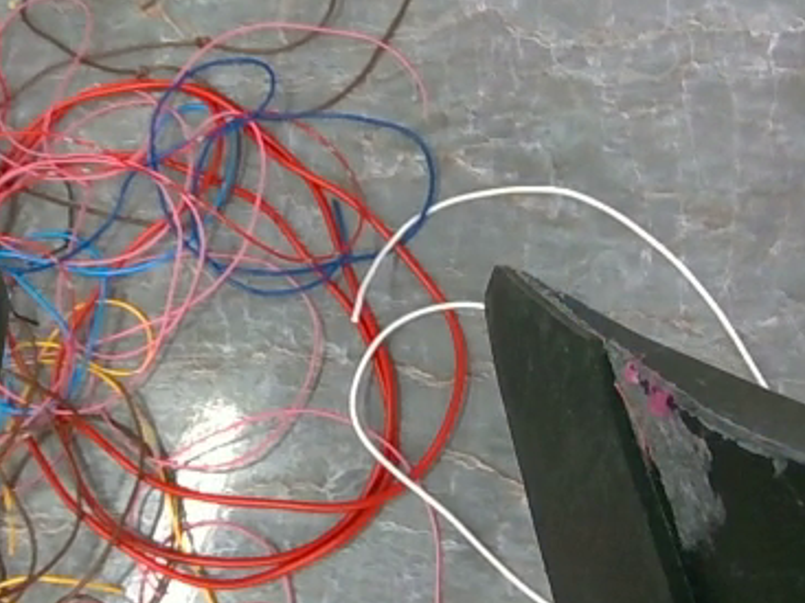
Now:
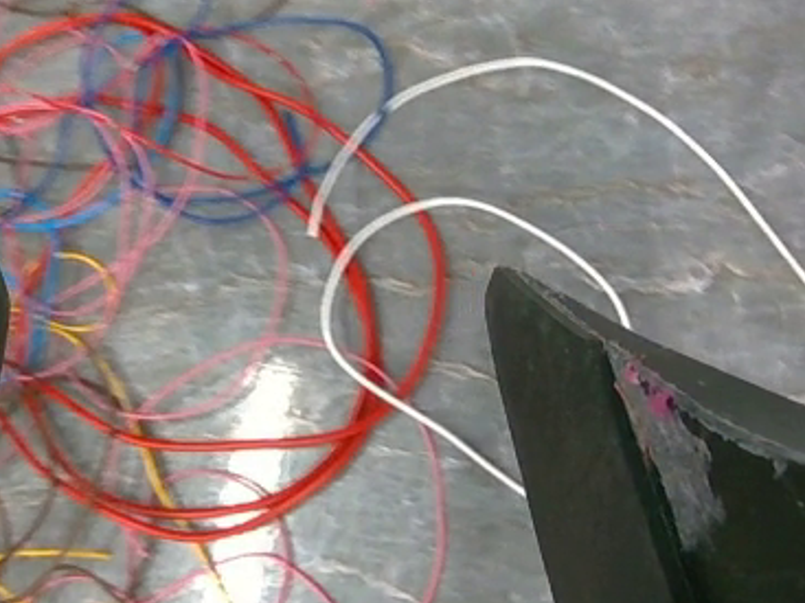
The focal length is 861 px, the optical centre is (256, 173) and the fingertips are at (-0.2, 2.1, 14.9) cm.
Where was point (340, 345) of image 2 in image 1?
[362, 423]
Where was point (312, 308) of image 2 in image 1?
[339, 384]
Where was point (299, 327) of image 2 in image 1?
[325, 401]
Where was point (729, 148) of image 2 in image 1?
[729, 294]
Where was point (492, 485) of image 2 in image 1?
[488, 571]
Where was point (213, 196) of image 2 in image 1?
[258, 267]
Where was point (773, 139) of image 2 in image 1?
[769, 292]
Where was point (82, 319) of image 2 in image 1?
[121, 363]
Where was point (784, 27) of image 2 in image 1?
[788, 194]
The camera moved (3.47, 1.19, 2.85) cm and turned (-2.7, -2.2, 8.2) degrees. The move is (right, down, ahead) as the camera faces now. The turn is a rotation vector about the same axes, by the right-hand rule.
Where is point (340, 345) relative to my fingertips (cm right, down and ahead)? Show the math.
Same point in image 1: (362, 423)
Lens distortion: small
Without the rotation = (362, 423) rotated by (2.7, 2.2, -8.2) degrees = (426, 361)
Parallax in x = 426 - 340 = 86 px
Pixels from centre = 426 - 256 = 170 px
Depth = (focal length × move right - pixels from centre × move ahead) / parallax = (861 × 3.47 - 170 × 2.85) / 86 = (2987.67 - 484.5) / 86 = 2503.17 / 86 = 29.1 cm
Right of the camera = (x - centre x) × depth / focal length = (340 - 256) × 29.1 / 861 = 2.8 cm
Down from the camera = (y - centre y) × depth / focal length = (345 - 173) × 29.1 / 861 = 5.8 cm
Offset = (right, down, depth) - fingertips = (2.8, 5.8, 29.1) - (-0.2, 2.1, 14.9) = (3.0, 3.7, 14.2) cm
Between the fingers? no
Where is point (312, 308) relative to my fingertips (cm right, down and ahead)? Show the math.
Same point in image 1: (339, 384)
Lens distortion: small
Without the rotation = (339, 384) rotated by (2.7, 2.2, -8.2) degrees = (398, 326)
Parallax in x = 398 - 312 = 86 px
Pixels from centre = 398 - 256 = 142 px
Depth = (focal length × move right - pixels from centre × move ahead) / parallax = (861 × 3.47 - 142 × 2.85) / 86 = (2987.67 - 404.7) / 86 = 2582.97 / 86 = 30.0 cm
Right of the camera = (x - centre x) × depth / focal length = (312 - 256) × 30.0 / 861 = 2.0 cm
Down from the camera = (y - centre y) × depth / focal length = (308 - 173) × 30.0 / 861 = 4.7 cm
Offset = (right, down, depth) - fingertips = (2.0, 4.7, 30.0) - (-0.2, 2.1, 14.9) = (2.2, 2.6, 15.1) cm
Between the fingers? no
